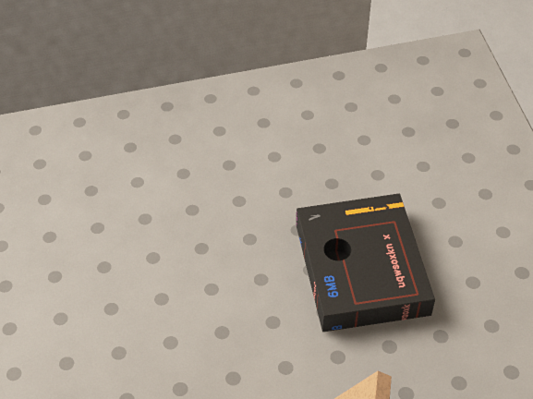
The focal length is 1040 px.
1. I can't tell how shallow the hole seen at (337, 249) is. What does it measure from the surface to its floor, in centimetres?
1.6 centimetres
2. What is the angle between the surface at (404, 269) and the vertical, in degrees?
90 deg
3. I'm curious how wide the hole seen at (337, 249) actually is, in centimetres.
2.0 centimetres
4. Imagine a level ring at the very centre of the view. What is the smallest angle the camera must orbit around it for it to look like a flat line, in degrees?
53 deg
